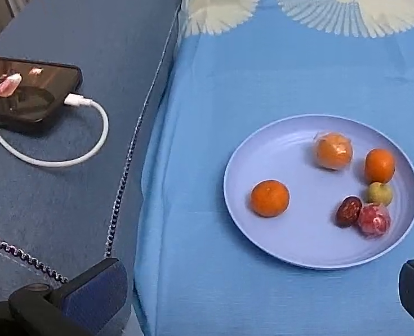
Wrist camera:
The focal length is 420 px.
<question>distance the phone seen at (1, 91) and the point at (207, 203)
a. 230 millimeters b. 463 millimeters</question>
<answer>a</answer>
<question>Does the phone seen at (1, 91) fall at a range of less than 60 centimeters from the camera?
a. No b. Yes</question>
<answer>b</answer>
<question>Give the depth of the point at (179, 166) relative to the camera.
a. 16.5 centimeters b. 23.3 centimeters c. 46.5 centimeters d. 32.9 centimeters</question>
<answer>c</answer>
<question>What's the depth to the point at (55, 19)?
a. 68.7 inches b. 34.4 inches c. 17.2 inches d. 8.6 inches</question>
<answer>c</answer>
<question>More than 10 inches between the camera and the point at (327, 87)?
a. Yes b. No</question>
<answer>a</answer>
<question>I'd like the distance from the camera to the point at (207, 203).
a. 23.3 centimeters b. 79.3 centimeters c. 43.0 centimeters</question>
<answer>c</answer>
